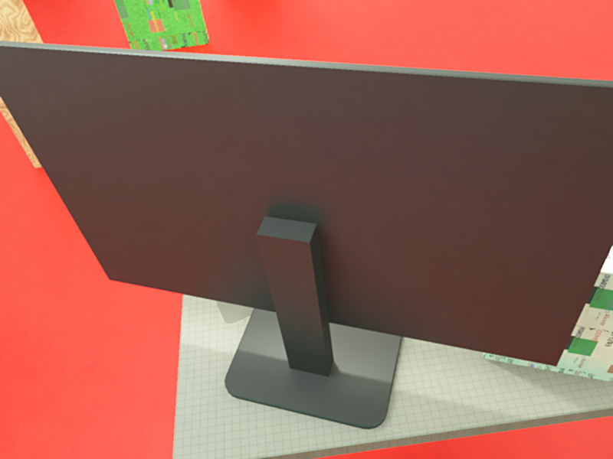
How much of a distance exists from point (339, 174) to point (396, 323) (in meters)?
0.229

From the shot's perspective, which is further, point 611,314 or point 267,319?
point 267,319

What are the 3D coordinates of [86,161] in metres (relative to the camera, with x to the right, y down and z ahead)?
(-0.232, -0.072, 0.584)

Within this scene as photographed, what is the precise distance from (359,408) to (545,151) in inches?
16.39

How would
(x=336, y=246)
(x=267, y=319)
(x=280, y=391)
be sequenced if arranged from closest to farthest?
1. (x=336, y=246)
2. (x=280, y=391)
3. (x=267, y=319)

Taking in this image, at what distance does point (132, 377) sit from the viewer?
148.0 centimetres

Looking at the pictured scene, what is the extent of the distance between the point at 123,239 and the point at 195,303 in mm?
207

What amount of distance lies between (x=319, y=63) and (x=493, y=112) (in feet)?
0.438

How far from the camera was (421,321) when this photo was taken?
624mm

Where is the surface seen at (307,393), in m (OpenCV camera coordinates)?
(0.001, 0.213, 0.718)

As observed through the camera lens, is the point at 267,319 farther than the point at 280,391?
Yes

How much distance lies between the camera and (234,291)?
690mm

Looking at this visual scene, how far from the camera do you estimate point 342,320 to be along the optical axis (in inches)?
26.38

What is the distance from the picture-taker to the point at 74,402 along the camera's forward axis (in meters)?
1.447

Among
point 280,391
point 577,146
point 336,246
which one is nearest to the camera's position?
point 577,146

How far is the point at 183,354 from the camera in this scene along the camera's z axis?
788 millimetres

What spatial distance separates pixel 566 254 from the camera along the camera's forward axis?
1.593ft

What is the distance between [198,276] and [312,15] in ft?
7.795

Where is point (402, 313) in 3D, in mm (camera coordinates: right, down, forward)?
(108, 94, 622)

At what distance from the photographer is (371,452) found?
50.53 inches

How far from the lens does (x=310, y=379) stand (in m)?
0.730

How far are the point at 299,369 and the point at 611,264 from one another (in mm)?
395

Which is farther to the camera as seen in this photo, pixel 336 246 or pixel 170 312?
pixel 170 312
